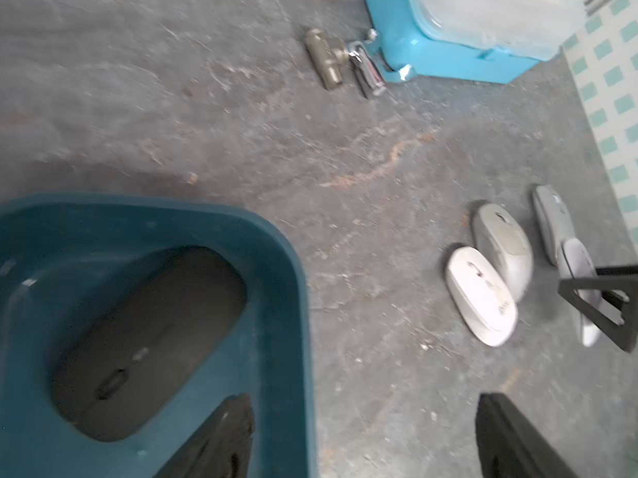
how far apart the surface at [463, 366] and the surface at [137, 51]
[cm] 38.4 centimetres
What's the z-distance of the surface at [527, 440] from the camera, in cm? 7.1 centimetres
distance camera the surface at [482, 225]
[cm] 36.5 centimetres
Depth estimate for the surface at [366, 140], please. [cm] 35.3 centimetres
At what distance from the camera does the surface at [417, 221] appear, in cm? 35.4 centimetres
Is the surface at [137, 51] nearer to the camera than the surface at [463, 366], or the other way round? The surface at [137, 51]
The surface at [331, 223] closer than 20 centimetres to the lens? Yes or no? No
